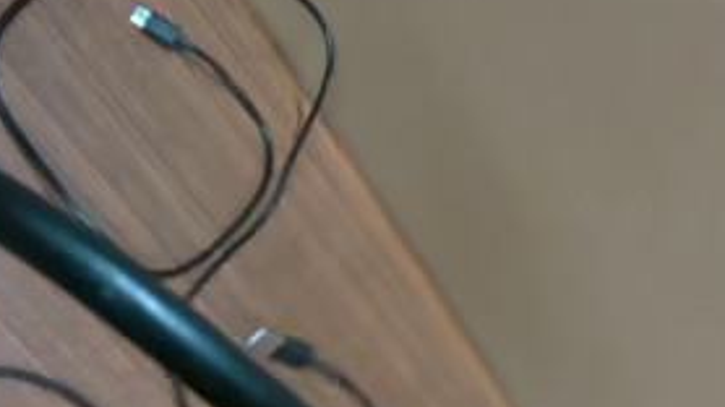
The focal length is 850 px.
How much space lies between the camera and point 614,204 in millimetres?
392

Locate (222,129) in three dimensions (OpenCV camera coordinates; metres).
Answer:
(-0.068, -0.037, 0.445)

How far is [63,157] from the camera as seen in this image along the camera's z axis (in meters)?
0.40

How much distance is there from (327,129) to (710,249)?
21.9 cm

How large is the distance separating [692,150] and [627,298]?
100 millimetres

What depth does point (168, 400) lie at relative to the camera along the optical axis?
39.5cm

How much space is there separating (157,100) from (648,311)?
0.26 metres

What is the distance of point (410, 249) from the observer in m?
0.49

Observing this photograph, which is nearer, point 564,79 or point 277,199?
point 564,79

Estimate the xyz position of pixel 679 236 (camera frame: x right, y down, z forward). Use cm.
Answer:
(14.7, 1.5, 37.7)

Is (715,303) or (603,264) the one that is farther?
(603,264)

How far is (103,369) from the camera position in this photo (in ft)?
1.25

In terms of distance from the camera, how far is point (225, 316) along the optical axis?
0.42m

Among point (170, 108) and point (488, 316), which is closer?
point (170, 108)

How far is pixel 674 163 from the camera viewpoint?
0.36 meters

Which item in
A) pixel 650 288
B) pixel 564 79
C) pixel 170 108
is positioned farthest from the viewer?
pixel 170 108

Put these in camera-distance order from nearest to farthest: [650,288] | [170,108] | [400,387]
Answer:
[650,288] → [170,108] → [400,387]

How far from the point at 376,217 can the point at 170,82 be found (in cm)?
13.2

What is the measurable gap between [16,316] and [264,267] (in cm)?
11.5

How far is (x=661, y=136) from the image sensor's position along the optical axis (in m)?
0.35

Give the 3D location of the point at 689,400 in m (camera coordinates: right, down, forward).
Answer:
(0.175, 0.106, 0.429)

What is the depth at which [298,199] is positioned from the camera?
1.511ft

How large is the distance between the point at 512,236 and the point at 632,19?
14.7 centimetres
